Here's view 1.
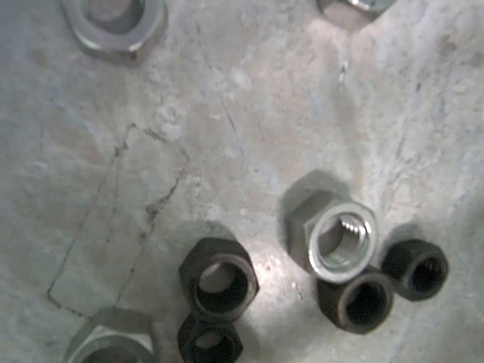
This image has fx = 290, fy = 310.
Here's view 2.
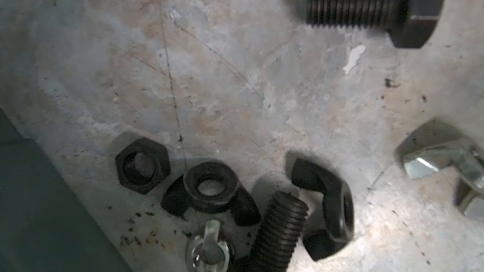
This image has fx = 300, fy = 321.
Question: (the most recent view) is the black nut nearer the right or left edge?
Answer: left

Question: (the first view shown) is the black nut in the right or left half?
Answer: right

